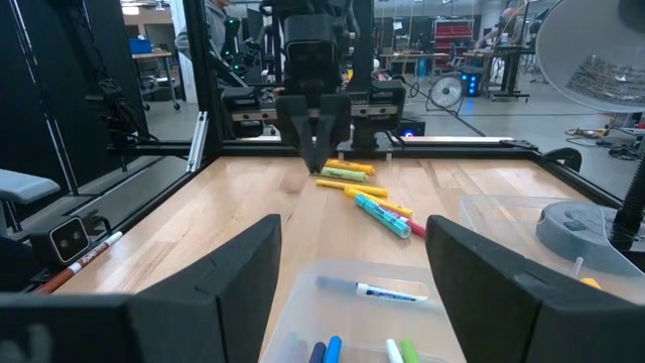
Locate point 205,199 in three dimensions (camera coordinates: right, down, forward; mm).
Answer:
(-196, 34, 582)

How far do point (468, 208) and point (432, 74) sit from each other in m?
4.18

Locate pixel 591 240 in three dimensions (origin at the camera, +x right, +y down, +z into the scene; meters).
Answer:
(0.301, 0.066, 0.351)

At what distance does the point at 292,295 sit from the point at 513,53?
14.077ft

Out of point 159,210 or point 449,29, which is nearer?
point 159,210

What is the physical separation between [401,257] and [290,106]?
229 millimetres

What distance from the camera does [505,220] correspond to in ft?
1.55

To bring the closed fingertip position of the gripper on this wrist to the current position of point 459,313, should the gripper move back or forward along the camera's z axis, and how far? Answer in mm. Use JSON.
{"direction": "back", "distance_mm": 24}

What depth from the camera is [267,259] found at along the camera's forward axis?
0.283 feet

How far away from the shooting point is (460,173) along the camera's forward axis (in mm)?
645

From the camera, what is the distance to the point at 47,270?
39.9cm

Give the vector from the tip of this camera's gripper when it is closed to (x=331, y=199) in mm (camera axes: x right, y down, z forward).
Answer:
(17, 15, 454)

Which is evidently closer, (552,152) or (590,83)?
(590,83)

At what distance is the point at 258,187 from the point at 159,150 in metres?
0.39

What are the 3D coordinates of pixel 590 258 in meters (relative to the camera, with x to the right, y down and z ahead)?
(0.304, 0.087, 0.357)

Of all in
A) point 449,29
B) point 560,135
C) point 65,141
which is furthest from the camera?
point 449,29

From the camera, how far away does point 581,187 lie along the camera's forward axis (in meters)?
0.54

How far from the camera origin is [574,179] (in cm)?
56.0

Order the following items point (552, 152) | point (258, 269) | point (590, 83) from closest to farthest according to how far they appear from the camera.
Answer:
point (258, 269) → point (590, 83) → point (552, 152)

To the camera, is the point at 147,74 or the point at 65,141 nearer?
the point at 65,141

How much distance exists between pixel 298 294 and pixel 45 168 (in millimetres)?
2280

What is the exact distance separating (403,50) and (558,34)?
4.34m

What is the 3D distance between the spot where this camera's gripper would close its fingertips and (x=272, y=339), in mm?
234

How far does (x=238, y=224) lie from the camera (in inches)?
19.43

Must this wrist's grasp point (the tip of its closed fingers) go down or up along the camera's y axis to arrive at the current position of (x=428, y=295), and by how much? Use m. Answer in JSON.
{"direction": "down", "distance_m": 0.105}

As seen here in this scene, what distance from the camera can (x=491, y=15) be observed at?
12.723 feet

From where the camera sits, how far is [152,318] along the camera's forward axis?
1.57 inches
